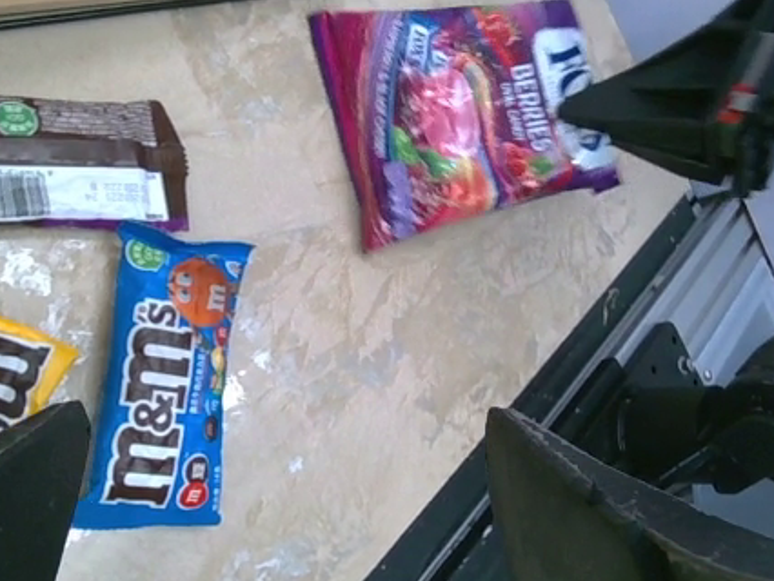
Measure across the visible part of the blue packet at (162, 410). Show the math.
Actual size ≈ 11.8 cm
Edge pixels: (145, 524), (189, 244)
Size in pixels = √((189 − 145)² + (524 − 244)²) = 283 px
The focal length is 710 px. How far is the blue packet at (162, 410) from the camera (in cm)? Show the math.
Distance = focal length × actual size ÷ size in pixels = 710 × 11.8 ÷ 283 = 29.6 cm
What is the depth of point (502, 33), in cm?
43.5
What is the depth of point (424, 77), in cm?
39.7
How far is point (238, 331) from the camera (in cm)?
33.7
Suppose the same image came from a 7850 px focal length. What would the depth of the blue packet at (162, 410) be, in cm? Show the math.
Distance = focal length × actual size ÷ size in pixels = 7850 × 11.8 ÷ 283 = 327.3 cm
